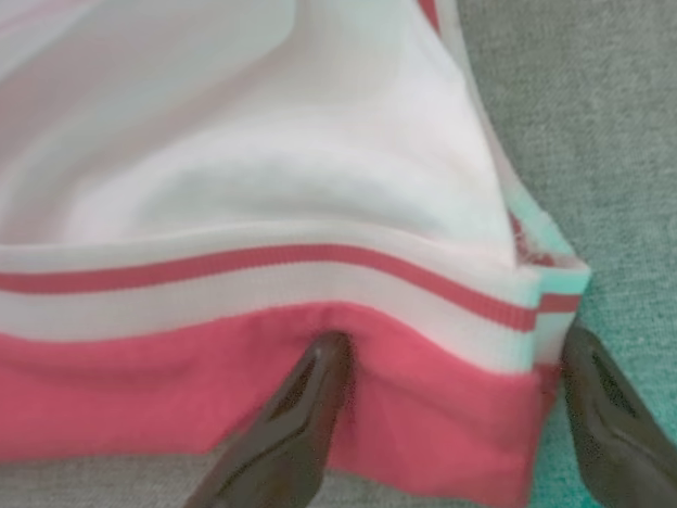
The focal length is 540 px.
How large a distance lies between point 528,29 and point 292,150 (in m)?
0.05

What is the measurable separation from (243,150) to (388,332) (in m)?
0.05

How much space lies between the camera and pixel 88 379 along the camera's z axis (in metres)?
0.12

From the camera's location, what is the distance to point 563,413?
90 mm

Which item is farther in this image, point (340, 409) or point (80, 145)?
point (80, 145)

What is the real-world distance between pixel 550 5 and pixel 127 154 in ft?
0.31

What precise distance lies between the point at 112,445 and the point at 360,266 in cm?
6.5

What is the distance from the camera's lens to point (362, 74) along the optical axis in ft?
0.37

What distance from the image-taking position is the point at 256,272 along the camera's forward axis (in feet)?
0.35

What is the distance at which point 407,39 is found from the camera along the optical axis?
109 mm

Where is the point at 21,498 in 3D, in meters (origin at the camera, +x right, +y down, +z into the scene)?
(-0.069, 0.054, 0.125)

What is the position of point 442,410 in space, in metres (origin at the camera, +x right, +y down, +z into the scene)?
(0.018, 0.028, 0.092)

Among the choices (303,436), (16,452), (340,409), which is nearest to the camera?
(303,436)

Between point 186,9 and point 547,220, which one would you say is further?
point 186,9

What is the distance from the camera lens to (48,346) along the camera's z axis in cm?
11.8

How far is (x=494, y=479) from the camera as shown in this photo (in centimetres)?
8.7

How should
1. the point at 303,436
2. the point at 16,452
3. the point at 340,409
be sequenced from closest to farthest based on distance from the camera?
the point at 303,436, the point at 340,409, the point at 16,452

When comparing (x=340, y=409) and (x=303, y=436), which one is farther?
(x=340, y=409)

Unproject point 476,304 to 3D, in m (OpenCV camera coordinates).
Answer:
(0.023, 0.008, 0.086)

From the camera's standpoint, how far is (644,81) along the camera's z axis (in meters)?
0.10

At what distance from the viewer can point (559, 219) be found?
96 mm

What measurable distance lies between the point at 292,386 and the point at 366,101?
0.06 metres

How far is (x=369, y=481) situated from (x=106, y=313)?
6.1 centimetres
